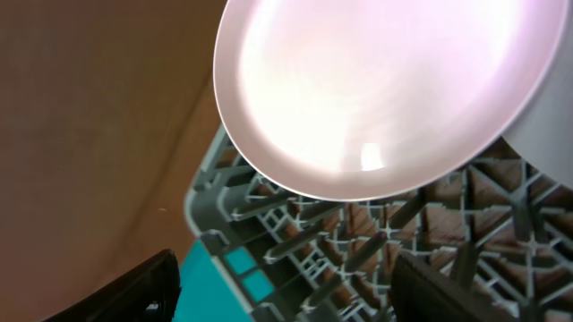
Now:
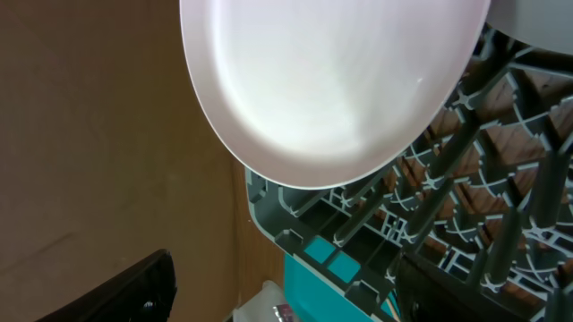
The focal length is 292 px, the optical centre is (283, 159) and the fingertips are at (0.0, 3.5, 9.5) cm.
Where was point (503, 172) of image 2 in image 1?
[427, 246]
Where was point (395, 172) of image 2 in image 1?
[339, 214]
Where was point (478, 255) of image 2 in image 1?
[379, 312]
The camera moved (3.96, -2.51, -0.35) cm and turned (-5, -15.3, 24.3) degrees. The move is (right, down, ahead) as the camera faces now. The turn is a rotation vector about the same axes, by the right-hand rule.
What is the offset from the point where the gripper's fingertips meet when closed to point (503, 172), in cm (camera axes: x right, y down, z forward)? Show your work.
Match in image 1: (427, 246)
Lens distortion: small
With the camera's turn undone = (427, 246) rotated by (5, 15.3, -24.3) degrees = (561, 137)
Disparity in x = 561 − 503 = 58 px
Pixels from centre = 561 − 283 = 278 px
Depth = (focal length × move right − pixels from centre × move ahead) / disparity = (292 × 3.96 − 278 × (-0.35)) / 58 = (1156.32 − (-97.3)) / 58 = 1253.62 / 58 = 21.6 cm
Right of the camera ≈ 16.5 cm
Down from the camera ≈ 0.9 cm
Offset = (right, down, depth) − fingertips = (16.5, 0.9, 21.6) − (0.0, 3.5, 9.5) = (16.5, -2.6, 12.1) cm
Would the fingertips close on that exact spot? no
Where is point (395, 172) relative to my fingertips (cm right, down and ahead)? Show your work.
Match in image 1: (339, 214)
Lens distortion: small
With the camera's turn undone = (339, 214) rotated by (5, 15.3, -24.3) degrees = (438, 145)
Disparity in x = 438 − 395 = 43 px
Pixels from centre = 438 − 283 = 155 px
Depth = (focal length × move right − pixels from centre × move ahead) / disparity = (292 × 3.96 − 155 × (-0.35)) / 43 = (1156.32 − (-54.25)) / 43 = 1210.57 / 43 = 28.2 cm
Right of the camera = (x − centre x) × depth / focal length = (395 − 283) × 28.2 / 292 = 10.8 cm
Down from the camera = (y − centre y) × depth / focal length = (172 − 159) × 28.2 / 292 = 1.3 cm
Offset = (right, down, depth) − fingertips = (10.8, 1.3, 28.2) − (0.0, 3.5, 9.5) = (10.8, -2.2, 18.7) cm
Would the fingertips close on that exact spot? no
